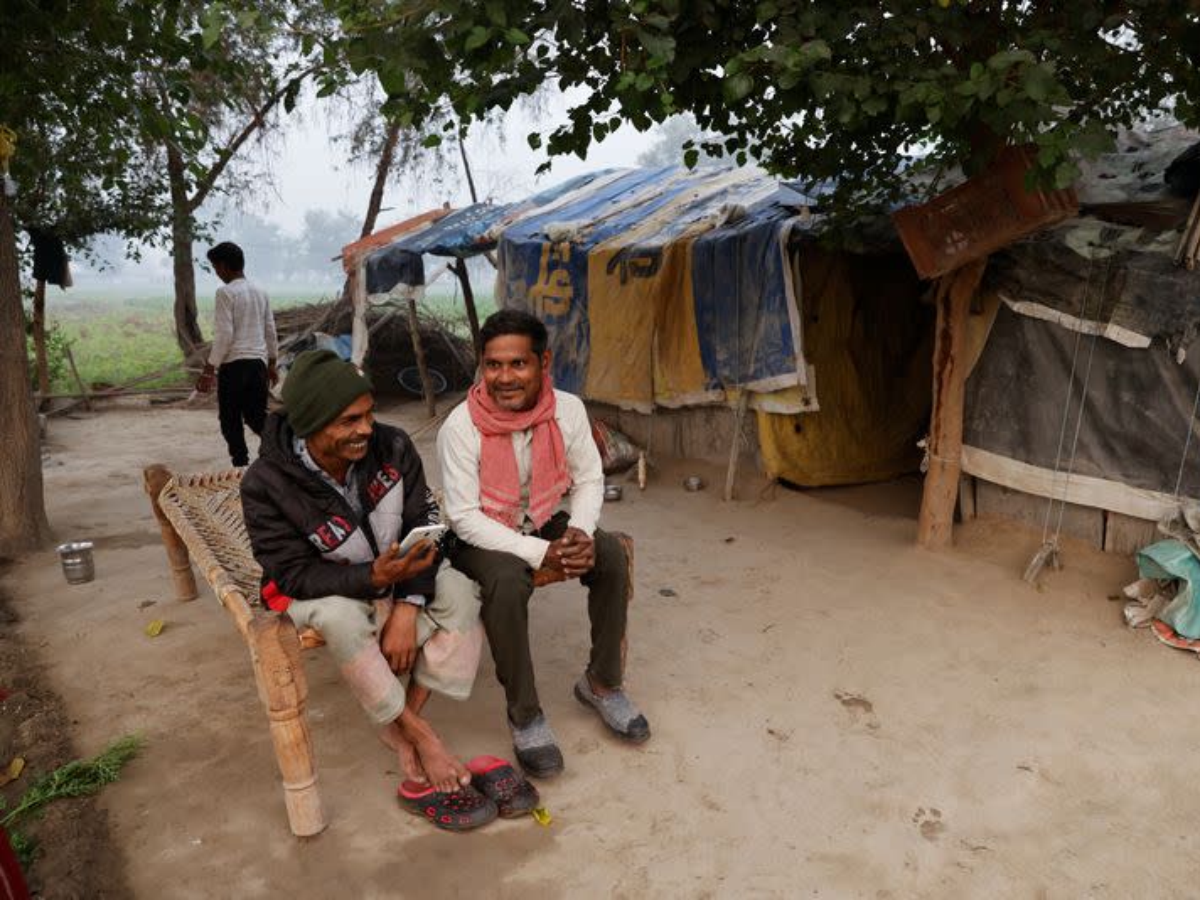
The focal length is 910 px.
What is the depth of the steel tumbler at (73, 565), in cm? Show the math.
Opposite edges: (76, 541), (76, 585)
True size ≈ 22.2 cm
Size in pixels = 585 - 541 = 44 px
Depth = focal length × true size / size in pixels = 910 × 22.2 / 44 = 459.1 cm
